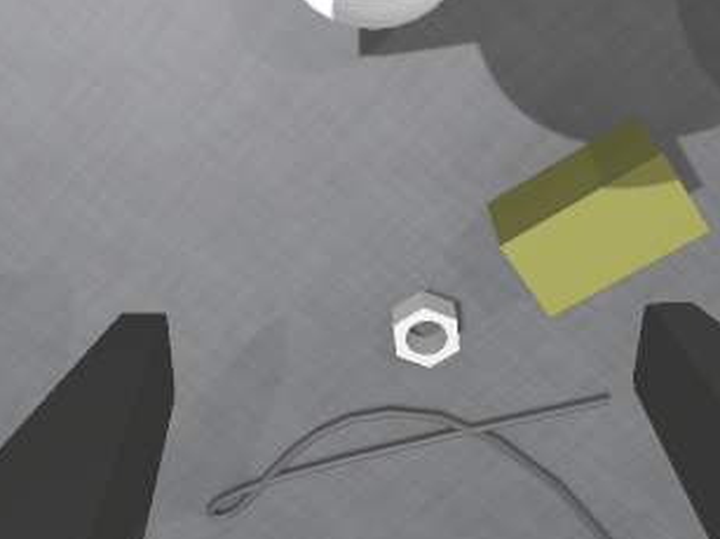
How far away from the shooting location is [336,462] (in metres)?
0.302

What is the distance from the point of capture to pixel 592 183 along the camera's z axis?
0.228 meters

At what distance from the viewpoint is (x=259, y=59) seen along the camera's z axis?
0.764ft

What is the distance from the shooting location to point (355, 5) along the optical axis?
0.185m

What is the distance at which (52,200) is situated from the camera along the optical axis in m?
0.254
